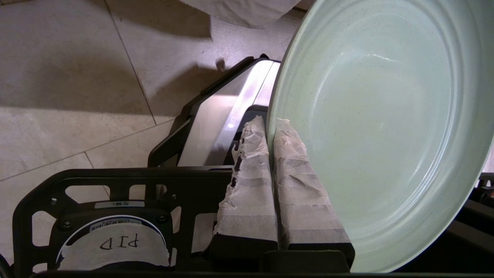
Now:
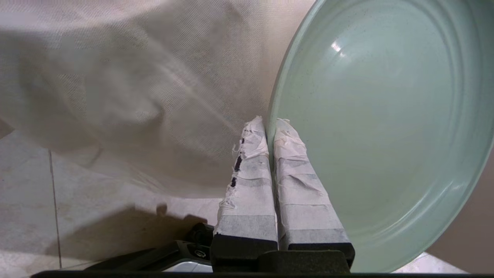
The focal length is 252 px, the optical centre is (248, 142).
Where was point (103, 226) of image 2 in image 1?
[177, 86]
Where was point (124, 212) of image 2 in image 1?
[190, 70]
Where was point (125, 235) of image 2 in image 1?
[197, 92]
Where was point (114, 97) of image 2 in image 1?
out of view
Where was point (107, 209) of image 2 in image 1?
[175, 69]
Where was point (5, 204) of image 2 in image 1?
[97, 72]
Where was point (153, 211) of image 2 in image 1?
[214, 66]
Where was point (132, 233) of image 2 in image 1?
[201, 90]
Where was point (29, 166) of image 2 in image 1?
[102, 35]
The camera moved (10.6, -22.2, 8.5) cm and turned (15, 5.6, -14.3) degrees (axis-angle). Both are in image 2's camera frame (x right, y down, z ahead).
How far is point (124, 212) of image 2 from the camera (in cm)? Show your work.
Same point in image 1: (190, 70)
Lens distortion: small
Corrected for the turn = (190, 70) rotated by (-15, -5.6, 14.3) degrees = (178, 122)
Parallax in y = 122 - 212 = -90 px
Pixels from centre = 122 - 142 = -20 px
Depth = (focal length * move down - pixels from centre * move ahead) / parallax = (252 * (-22.2) - (-20) * 8.5) / (-90) = (-5594.4 - (-170)) / (-90) = -5424.4 / (-90) = 60.3 cm
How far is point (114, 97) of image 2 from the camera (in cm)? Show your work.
Same point in image 1: out of view, so can't triangulate
Depth: about 14.4 cm
